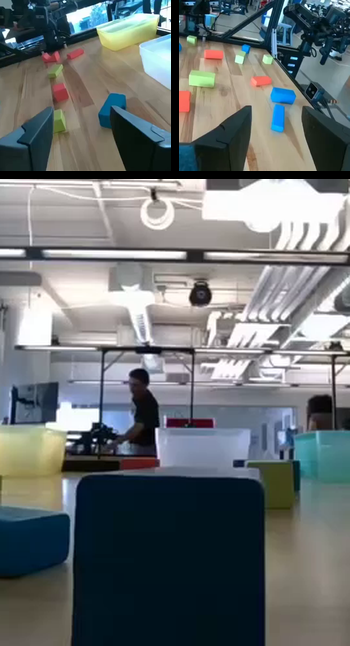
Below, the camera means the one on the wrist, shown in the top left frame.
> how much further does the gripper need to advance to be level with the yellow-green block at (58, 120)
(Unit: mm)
~144 millimetres
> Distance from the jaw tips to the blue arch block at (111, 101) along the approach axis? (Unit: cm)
~15.7 centimetres
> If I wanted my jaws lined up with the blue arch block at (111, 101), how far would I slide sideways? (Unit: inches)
2.6 inches to the right
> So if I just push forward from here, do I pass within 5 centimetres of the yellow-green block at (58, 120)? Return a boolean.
false
